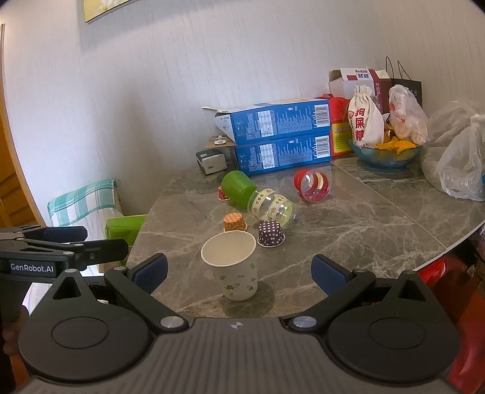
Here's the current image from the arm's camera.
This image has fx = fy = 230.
**Would it be a mistake to say the red-rimmed cup at (x=312, y=184) is farther from the camera than the white paper cup at (x=228, y=252)?**
No.

**If the camera may only move in a straight line, which of the red-rimmed cup at (x=312, y=184) or the white paper cup at (x=228, y=252) is the longer trip to bump?**
The red-rimmed cup.

**With the origin at the red-rimmed cup at (x=312, y=184) and x increasing to the right in the image, is the white paper cup at (x=228, y=252)'s x coordinate negative or positive?**
Negative.

**Looking through the camera, which side of the green cup at (x=238, y=186) does the red-rimmed cup at (x=312, y=184) sit on, right or left?**
Right.

